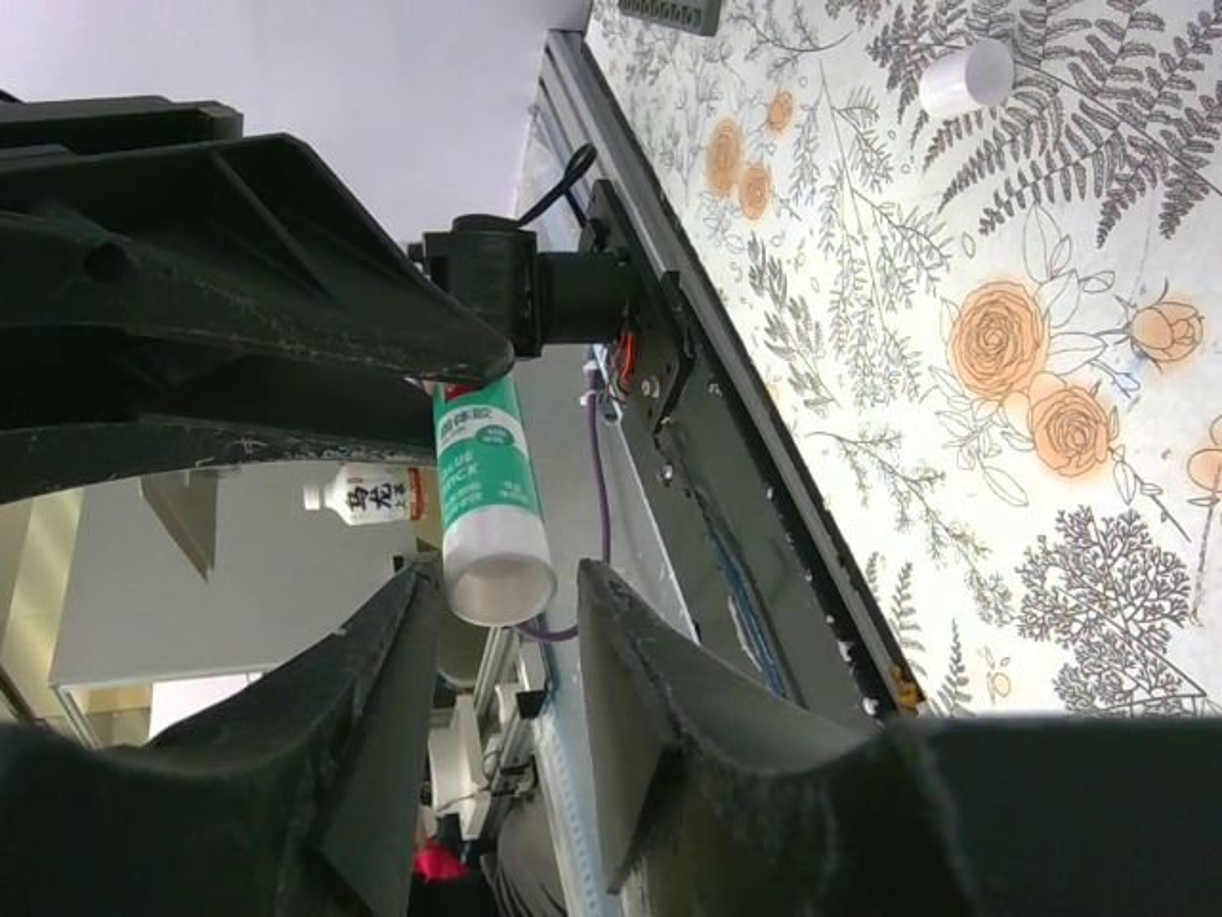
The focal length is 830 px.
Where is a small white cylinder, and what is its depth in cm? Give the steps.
Pixel: (965, 79)
Edge pixels: (955, 54), (981, 109)
Size in pixels = √((981 − 955)² + (109 − 54)²) = 61 px
Real size ≈ 1.9 cm
Depth = focal length × real size ÷ size in pixels = 830 × 1.9 ÷ 61 = 25.9 cm
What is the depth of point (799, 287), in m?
0.383
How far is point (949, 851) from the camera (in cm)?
3.0
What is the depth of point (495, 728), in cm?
107.6
